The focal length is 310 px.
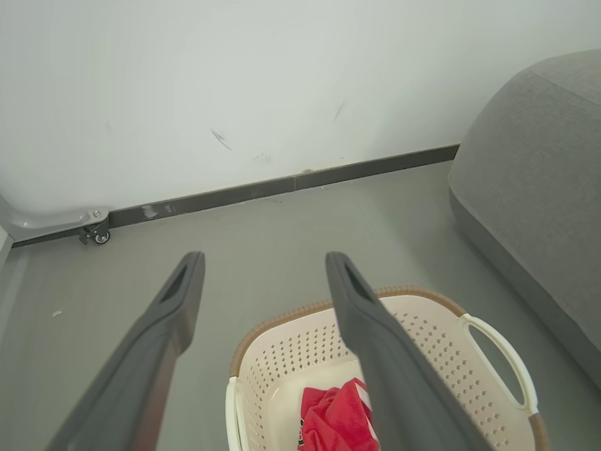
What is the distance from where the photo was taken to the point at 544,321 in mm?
496

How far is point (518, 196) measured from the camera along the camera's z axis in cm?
47.7

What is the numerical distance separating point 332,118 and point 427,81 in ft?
0.75

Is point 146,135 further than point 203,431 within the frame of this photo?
Yes

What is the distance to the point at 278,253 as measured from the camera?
66.3 cm

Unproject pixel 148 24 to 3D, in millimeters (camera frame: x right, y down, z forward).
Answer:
(-252, -334, 488)

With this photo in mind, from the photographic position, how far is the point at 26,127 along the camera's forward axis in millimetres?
521

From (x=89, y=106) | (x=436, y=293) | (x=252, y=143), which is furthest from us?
(x=252, y=143)

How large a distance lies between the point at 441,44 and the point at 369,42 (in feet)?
0.53

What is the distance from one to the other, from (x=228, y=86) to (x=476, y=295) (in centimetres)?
62.2

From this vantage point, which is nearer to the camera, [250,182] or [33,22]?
[33,22]

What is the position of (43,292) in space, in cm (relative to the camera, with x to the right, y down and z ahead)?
(-53.5, 14.0, 57.2)

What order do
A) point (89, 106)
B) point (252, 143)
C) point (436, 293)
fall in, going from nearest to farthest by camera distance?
point (436, 293)
point (89, 106)
point (252, 143)

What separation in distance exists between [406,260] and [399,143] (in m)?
0.33

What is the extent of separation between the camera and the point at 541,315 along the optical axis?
499 millimetres

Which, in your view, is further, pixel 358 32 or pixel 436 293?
pixel 358 32

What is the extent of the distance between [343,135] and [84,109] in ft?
1.80

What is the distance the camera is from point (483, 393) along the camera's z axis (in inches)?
14.19

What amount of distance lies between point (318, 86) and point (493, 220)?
0.41 metres

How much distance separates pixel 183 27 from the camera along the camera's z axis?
19.95 inches

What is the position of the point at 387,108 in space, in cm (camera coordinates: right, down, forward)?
(20.0, -26.9, 73.0)

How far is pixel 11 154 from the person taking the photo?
54.2 cm

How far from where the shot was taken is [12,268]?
0.60 metres
